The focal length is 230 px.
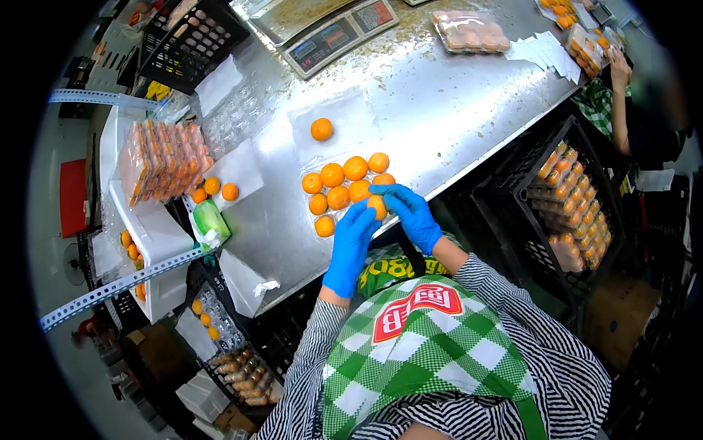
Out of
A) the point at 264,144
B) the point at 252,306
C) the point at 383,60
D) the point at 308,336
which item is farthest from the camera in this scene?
the point at 252,306

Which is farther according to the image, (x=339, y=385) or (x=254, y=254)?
(x=254, y=254)

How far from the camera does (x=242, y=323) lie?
577 mm

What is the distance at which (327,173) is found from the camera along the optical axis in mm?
492

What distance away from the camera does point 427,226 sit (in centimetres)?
35.0

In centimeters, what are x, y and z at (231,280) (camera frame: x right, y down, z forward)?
(-43.0, 18.5, 60.3)

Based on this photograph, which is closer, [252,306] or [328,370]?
[328,370]

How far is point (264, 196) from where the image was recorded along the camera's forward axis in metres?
0.57

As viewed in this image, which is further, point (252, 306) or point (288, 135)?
point (252, 306)

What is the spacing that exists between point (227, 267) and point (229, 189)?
0.25 m

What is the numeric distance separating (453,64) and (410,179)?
0.36 meters

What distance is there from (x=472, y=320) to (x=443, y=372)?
101mm

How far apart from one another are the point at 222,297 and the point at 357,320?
20.57 inches

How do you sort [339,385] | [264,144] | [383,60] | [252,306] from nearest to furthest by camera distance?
[339,385] → [383,60] → [264,144] → [252,306]

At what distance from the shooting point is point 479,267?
13.39 inches

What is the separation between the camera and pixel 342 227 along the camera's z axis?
0.39 m

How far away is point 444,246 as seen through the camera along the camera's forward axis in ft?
1.18

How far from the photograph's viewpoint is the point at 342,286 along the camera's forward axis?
37.3cm

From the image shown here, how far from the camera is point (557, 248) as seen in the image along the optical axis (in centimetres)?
50.7

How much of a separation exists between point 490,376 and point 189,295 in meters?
0.90

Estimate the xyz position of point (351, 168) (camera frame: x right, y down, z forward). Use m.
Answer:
(-0.034, -0.119, 0.484)

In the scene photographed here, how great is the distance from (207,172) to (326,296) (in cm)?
55.2

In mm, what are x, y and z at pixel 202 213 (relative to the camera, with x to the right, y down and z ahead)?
(-487, -26, 533)
